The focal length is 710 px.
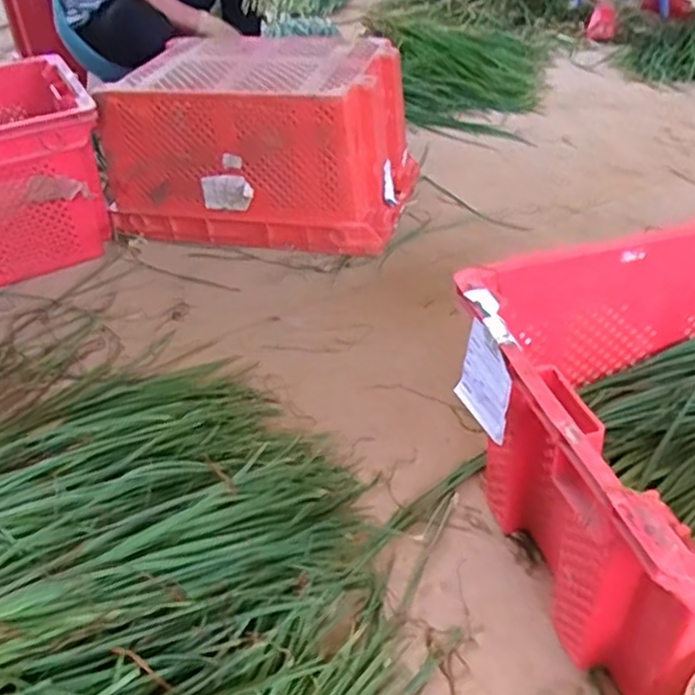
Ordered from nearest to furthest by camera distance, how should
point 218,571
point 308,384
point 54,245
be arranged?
point 218,571 < point 308,384 < point 54,245

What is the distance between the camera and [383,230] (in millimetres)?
1474

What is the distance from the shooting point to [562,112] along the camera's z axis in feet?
6.606

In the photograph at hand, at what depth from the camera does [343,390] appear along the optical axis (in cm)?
114.6

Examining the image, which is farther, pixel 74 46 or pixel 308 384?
pixel 74 46

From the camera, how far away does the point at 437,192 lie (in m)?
1.681

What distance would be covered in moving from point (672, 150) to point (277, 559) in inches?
59.61

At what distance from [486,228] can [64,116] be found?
86.0cm

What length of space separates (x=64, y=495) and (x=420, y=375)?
1.897 ft

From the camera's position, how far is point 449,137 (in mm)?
1949

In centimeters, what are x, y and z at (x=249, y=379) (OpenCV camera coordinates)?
(-15.7, 5.2, 113.5)

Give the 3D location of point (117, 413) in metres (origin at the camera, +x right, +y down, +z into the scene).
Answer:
(-0.342, 0.099, 1.055)

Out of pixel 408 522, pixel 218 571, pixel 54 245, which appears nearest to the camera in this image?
pixel 218 571

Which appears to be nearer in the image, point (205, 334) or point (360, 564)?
point (360, 564)

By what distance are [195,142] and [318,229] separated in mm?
299

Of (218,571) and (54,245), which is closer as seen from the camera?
(218,571)

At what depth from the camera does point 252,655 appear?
74.4 centimetres

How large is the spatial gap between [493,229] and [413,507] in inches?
28.68

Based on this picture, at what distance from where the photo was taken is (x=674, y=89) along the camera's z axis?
214.2cm

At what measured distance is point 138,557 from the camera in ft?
2.593

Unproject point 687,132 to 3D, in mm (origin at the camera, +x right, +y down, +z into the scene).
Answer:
(901, -570, 1885)

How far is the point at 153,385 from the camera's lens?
115.2cm

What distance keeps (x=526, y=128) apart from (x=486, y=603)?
1.476m
